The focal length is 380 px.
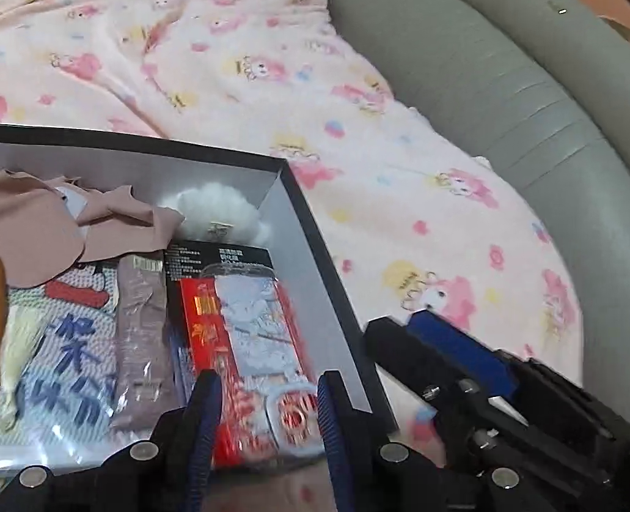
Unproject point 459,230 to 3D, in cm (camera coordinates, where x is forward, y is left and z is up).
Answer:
(40.5, -16.5, 3.0)

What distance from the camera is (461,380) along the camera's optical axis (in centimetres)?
11.4

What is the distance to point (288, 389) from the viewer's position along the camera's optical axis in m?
0.242

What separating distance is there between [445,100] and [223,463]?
2.401 ft

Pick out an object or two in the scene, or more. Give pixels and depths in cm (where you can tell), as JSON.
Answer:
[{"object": "clear-wrapped printed pack", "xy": [74, 364]}, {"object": "grey padded headboard", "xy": [514, 89], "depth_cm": 60.3}, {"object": "pink cartoon-print bedspread", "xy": [160, 40], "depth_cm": 48.5}]

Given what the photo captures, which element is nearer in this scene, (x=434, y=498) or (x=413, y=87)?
(x=434, y=498)

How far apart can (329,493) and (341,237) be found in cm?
24.5

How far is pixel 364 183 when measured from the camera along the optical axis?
42.1 cm

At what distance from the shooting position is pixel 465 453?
0.083m

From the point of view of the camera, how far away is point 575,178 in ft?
1.736

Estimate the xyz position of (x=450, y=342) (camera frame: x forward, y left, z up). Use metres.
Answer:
(0.153, -0.059, -0.036)

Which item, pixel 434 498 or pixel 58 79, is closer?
pixel 434 498

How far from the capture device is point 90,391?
18.2 centimetres

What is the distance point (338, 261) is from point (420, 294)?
0.086 m

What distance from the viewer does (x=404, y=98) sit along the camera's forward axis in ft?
2.437

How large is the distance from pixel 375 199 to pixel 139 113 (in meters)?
0.284

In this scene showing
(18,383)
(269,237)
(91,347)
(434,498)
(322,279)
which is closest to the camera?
(434,498)

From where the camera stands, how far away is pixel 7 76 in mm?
302
